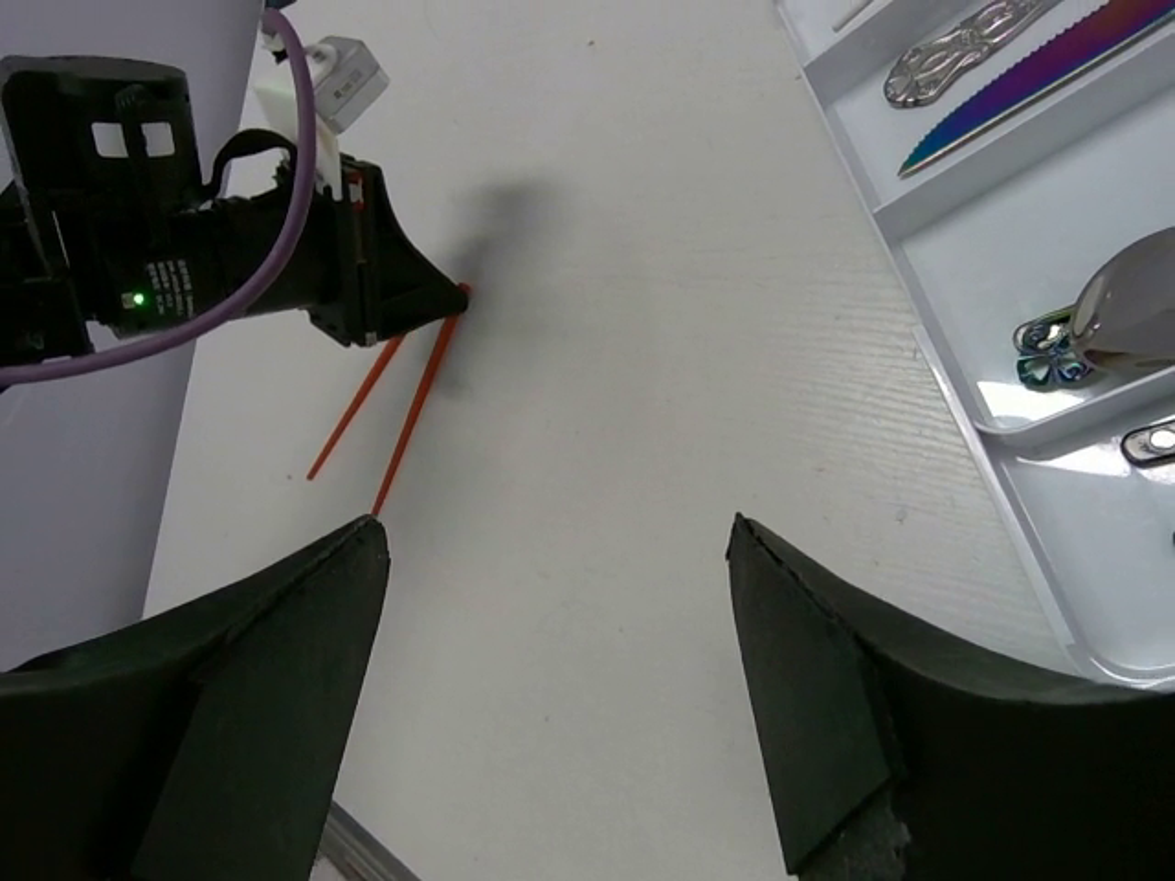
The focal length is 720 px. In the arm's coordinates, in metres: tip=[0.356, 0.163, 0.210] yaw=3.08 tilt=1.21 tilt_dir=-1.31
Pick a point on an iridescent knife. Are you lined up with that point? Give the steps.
Iridescent knife: at (1067, 63)
Spot straight below the gripper: (875, 567)
Error right in the image ≈ 0.089 m
Error up in the image ≈ 0.185 m
Image right, in the arm's axes = (cos(yaw), sin(yaw)) = (cos(3.08), sin(3.08)) = (-0.998, 0.062)
Image up, in the arm's axes = (-sin(yaw), cos(yaw)) = (-0.062, -0.998)
Move = error right × image right + error up × image up = 0.089 × (-0.998, 0.062) + 0.185 × (-0.062, -0.998) = (-0.100, -0.179) m
New position = tip + move = (0.356, 0.163) + (-0.100, -0.179) = (0.256, -0.016) m
Length of the move = √((-0.100)² + (-0.179)²) = 0.205 m
Lined up (within 0.02 m)? 0.205 ≥ 0.02, so no
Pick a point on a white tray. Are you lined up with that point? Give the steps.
White tray: at (1001, 230)
Spot straight below the gripper: (875, 567)
Error right in the image ≈ 0.060 m
Error up in the image ≈ 0.128 m
Image right, in the arm's axes = (cos(yaw), sin(yaw)) = (cos(3.08), sin(3.08)) = (-0.998, 0.062)
Image up, in the arm's axes = (-sin(yaw), cos(yaw)) = (-0.062, -0.998)
Move = error right × image right + error up × image up = 0.060 × (-0.998, 0.062) + 0.128 × (-0.062, -0.998) = (-0.068, -0.124) m
New position = tip + move = (0.356, 0.163) + (-0.068, -0.124) = (0.288, 0.039) m
Length of the move = √((-0.068)² + (-0.124)²) = 0.141 m
Lined up (within 0.02 m)? 0.141 ≥ 0.02, so no
